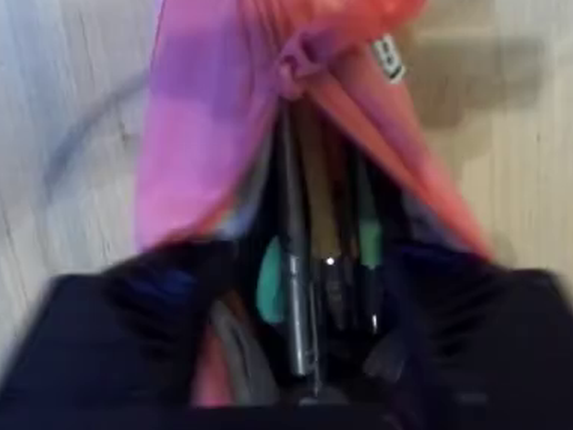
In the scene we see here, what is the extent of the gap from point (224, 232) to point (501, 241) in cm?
13.8

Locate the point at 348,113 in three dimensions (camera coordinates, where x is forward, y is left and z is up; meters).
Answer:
(0.191, -0.022, 0.035)

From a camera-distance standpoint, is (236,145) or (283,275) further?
(283,275)

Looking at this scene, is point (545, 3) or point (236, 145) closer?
point (236, 145)

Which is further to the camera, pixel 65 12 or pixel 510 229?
pixel 510 229

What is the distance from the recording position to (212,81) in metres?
0.195

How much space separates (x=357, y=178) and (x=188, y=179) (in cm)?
6.8

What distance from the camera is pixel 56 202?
0.856 feet

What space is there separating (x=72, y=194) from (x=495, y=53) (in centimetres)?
20.1

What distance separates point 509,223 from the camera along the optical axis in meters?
0.259

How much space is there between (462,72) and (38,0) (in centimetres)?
18.3

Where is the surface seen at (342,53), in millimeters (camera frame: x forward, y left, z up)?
(182, -19, 54)

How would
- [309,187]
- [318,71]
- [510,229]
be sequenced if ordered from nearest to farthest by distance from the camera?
[318,71] → [309,187] → [510,229]

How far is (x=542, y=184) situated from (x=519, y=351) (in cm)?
15.6

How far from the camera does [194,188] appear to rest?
0.202 metres

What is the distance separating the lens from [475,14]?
229 mm

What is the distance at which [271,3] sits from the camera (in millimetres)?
182

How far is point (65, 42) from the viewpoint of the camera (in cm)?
23.8

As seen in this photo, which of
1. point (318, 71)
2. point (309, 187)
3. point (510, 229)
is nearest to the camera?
point (318, 71)

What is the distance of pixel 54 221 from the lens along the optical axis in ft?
0.867

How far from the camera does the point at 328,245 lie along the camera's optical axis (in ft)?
0.766

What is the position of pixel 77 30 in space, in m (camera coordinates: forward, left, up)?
(0.236, 0.089, 0.079)

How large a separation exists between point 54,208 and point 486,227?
0.204m
